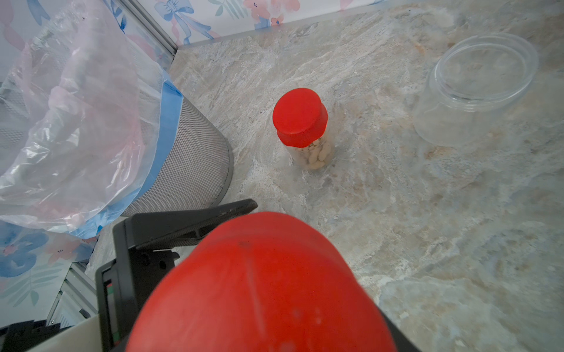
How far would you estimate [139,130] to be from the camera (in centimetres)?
22.9

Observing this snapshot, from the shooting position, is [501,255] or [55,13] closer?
[501,255]

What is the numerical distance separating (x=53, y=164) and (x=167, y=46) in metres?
0.701

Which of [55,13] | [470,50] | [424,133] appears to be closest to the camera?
[470,50]

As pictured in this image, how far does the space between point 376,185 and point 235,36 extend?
55.1 cm

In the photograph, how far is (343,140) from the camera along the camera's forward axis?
0.353 metres

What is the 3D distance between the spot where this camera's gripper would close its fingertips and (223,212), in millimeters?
60

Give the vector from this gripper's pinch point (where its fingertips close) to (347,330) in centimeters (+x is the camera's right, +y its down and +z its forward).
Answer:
(1.8, -1.7, -4.9)

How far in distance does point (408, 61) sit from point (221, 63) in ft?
1.488

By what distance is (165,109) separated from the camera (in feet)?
0.843

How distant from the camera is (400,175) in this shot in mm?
300

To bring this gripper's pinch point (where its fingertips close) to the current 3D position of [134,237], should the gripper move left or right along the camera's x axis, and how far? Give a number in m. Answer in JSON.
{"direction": "left", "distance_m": 0.083}

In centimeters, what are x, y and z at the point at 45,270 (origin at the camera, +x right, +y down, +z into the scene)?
(-59.8, 23.4, 52.6)

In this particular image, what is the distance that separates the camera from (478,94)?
0.212m

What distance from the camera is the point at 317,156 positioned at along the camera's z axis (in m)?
0.310

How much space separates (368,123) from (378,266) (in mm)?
216

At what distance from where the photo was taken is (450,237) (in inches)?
10.06

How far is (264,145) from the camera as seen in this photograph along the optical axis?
0.419 m

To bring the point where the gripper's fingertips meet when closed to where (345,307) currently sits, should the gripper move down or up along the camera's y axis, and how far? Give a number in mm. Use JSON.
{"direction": "up", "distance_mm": 20}

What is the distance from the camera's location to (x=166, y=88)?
0.264 meters

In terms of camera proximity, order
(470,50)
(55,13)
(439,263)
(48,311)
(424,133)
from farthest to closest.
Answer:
1. (48,311)
2. (55,13)
3. (424,133)
4. (439,263)
5. (470,50)

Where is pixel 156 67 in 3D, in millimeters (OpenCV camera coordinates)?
(-165, -148, 288)

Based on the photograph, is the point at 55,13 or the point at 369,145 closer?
the point at 369,145

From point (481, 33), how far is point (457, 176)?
0.742 ft

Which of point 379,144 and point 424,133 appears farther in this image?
point 379,144

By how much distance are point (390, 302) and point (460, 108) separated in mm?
235

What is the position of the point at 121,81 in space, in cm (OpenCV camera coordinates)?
(-15.4, -9.1, 20.5)
